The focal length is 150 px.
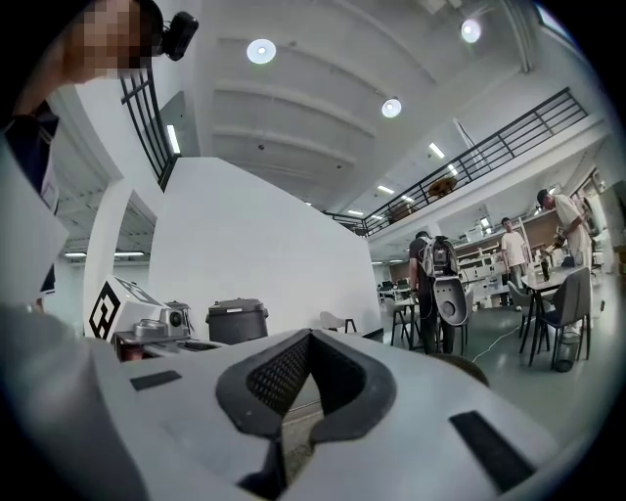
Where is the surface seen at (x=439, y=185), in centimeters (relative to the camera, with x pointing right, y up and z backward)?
(337.3, 183.0, -299.1)

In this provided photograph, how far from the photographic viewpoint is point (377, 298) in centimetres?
276.5

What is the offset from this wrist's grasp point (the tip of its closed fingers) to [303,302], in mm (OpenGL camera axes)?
(-119, -642, -1945)

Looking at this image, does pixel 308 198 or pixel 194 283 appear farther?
pixel 308 198

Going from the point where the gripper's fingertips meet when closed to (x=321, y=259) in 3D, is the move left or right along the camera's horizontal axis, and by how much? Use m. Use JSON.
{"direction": "right", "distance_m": 0.149}

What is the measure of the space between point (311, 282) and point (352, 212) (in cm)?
630.2

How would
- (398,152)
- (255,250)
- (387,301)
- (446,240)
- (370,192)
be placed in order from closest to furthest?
1. (446,240)
2. (255,250)
3. (387,301)
4. (398,152)
5. (370,192)

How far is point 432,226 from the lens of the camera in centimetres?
304.1

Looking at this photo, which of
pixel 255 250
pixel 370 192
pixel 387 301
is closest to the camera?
pixel 255 250

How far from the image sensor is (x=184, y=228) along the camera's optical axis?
154.8 centimetres

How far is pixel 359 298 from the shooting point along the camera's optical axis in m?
2.55

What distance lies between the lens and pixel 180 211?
156.3 cm

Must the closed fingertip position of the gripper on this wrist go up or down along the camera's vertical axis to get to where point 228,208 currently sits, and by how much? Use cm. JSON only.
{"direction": "up", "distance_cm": 69.9}

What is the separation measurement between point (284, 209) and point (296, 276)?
1082 millimetres

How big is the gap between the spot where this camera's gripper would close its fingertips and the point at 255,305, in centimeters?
129.9

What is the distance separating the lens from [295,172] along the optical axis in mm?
5262

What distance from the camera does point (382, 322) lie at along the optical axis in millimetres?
3187

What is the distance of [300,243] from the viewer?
7.470 feet

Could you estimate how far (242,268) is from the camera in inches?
70.30

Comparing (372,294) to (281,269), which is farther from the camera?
(372,294)

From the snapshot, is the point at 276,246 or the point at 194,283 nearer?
the point at 194,283

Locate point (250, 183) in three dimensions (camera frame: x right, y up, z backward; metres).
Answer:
(-0.999, 1.150, -2.159)

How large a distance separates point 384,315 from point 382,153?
5.28 m

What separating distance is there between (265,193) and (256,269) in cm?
124.4

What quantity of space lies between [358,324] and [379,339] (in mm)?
497

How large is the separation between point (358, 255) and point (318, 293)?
1159 millimetres

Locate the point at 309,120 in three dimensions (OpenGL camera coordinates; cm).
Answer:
(-8.9, 403.0, -356.1)
